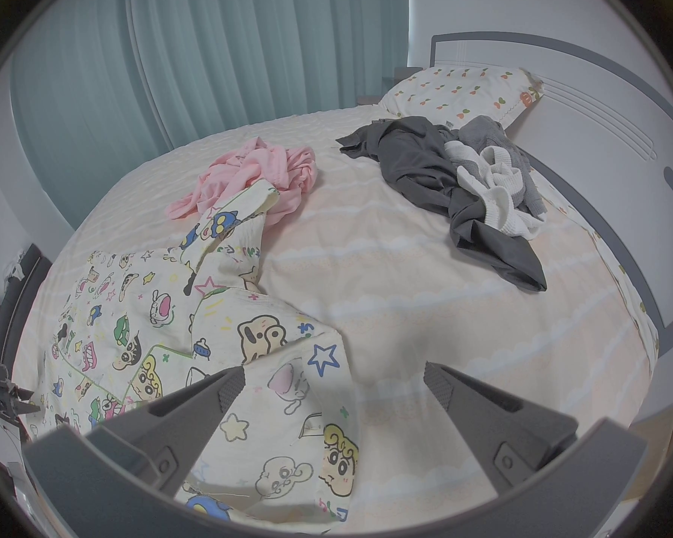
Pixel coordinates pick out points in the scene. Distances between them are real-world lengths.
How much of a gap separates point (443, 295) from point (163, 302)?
12.80 inches

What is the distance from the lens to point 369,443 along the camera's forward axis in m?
0.11

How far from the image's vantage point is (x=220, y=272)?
16.0 centimetres

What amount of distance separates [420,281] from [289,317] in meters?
0.14

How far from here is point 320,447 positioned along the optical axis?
108 mm

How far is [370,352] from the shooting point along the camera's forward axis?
6.03 inches

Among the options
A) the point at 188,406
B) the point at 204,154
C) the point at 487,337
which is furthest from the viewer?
the point at 204,154

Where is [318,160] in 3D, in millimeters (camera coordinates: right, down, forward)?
(-40, -241, 399)

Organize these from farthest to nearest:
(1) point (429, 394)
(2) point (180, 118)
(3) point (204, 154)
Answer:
(2) point (180, 118)
(3) point (204, 154)
(1) point (429, 394)

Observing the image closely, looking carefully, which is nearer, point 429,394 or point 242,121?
point 429,394

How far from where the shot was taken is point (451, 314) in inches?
6.64

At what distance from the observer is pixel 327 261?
8.52 inches

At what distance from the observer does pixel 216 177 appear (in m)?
0.27

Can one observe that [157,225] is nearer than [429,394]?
No

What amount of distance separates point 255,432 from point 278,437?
1.9 cm

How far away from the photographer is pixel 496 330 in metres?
0.15

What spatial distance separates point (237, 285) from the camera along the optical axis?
6.49 inches

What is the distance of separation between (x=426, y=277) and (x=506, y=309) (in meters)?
0.10

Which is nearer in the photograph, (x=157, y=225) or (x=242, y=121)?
(x=157, y=225)

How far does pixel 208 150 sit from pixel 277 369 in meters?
0.87

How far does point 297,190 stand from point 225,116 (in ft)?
4.12

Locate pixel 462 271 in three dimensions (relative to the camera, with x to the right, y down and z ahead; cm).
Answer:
(14.2, 0.3, 19.7)

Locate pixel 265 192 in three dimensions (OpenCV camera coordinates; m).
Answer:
(-0.084, -0.090, 0.212)
